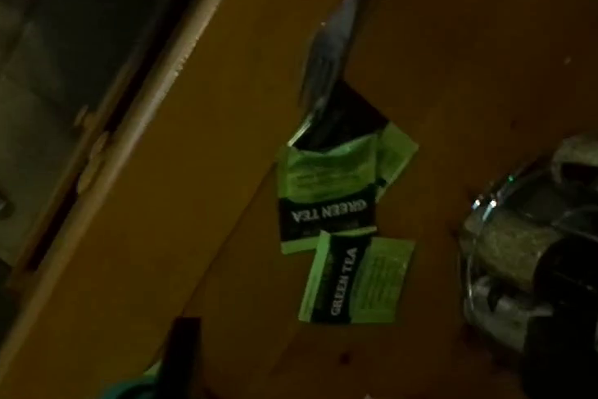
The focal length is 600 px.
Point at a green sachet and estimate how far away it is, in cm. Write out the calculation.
Position in the image: (359, 269)
Edge pixels: (351, 323), (362, 235)
Size in the image = √((362 - 351)² + (323 - 235)²) = 89 px
True size ≈ 6.6 cm
Distance from the camera = focal length × true size / size in the image = 600 × 6.6 / 89 = 44.5 cm
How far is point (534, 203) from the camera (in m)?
0.391
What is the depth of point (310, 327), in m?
0.432
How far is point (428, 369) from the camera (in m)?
0.470
